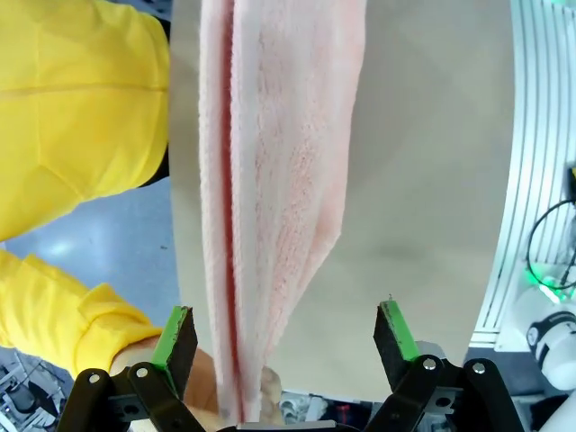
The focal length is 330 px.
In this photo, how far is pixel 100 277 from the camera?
194.5cm

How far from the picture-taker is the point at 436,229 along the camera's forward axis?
49.3cm

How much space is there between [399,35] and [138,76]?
425 millimetres

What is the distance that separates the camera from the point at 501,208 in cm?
45.5

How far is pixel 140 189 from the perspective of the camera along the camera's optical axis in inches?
65.60

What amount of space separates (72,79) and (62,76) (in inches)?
0.71

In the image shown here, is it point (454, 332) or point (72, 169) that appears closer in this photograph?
point (72, 169)

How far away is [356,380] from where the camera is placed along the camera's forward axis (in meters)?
0.611

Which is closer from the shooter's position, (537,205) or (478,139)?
(478,139)

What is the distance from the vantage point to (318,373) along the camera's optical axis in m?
0.630

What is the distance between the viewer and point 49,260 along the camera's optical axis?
2078mm

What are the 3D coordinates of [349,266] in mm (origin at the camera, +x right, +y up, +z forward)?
(106, -77, 549)

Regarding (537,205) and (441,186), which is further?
(537,205)

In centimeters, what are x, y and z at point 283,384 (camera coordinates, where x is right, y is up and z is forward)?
(-1.0, -36.0, 66.1)

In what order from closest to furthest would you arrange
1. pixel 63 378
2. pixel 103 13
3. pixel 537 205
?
1. pixel 103 13
2. pixel 537 205
3. pixel 63 378

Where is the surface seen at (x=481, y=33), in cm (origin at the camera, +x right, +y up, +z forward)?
(30.3, 29.4, 38.7)

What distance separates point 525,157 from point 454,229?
0.865ft

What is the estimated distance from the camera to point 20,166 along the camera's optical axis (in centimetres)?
31.4

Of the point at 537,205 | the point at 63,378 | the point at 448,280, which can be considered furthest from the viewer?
the point at 63,378

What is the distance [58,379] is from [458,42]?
3.649m

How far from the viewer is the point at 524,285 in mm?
597

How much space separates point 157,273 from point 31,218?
1507mm

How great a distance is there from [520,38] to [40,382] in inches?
163.42
